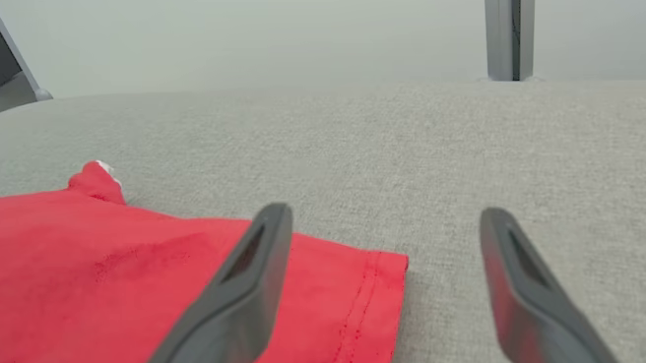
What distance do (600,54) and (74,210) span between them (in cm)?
64.2

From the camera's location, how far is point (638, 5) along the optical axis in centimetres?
55.8

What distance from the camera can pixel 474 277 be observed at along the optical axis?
0.208 m

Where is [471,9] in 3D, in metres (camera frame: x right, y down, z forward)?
(0.207, -0.243, 0.653)

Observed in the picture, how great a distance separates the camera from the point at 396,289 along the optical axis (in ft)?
0.614

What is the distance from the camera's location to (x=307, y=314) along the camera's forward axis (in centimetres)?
17.4

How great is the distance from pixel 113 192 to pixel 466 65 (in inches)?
21.98

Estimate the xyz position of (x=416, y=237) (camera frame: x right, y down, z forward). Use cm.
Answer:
(4.7, 2.8, 23.9)

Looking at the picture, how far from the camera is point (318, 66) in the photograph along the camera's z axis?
0.814 meters

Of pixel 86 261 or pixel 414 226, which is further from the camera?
pixel 414 226

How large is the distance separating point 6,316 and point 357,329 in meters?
0.139

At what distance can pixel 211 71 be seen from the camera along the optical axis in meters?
0.919

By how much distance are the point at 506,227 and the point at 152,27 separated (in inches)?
36.87

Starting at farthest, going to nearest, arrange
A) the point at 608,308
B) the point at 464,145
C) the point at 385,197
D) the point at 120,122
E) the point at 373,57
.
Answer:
the point at 373,57
the point at 120,122
the point at 464,145
the point at 385,197
the point at 608,308

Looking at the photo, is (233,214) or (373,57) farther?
(373,57)

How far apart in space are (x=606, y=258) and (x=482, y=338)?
7.2cm

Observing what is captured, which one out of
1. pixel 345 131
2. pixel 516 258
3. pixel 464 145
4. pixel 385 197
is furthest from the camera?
pixel 345 131

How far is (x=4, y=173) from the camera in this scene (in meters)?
0.441

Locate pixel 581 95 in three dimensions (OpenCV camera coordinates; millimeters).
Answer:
(199, -67, 347)

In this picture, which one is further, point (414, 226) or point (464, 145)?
point (464, 145)

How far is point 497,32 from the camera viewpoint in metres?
0.658

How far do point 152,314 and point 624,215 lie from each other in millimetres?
216

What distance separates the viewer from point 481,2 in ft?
2.105
